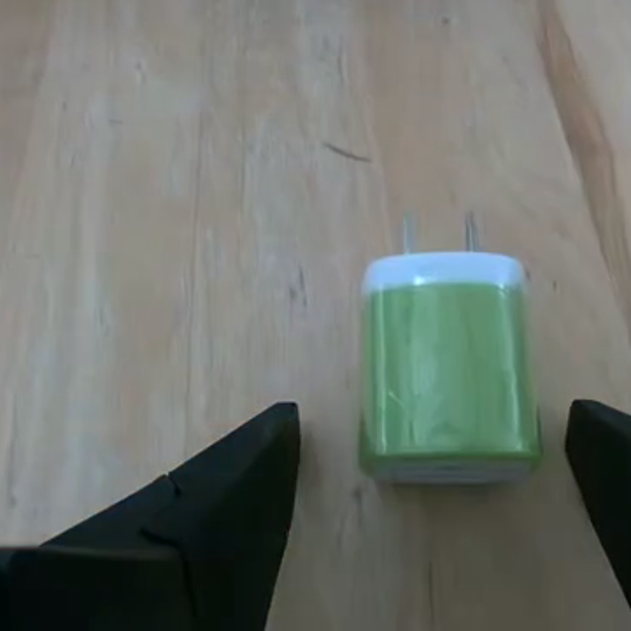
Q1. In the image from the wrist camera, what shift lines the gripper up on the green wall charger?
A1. 0 mm right, 20 mm up

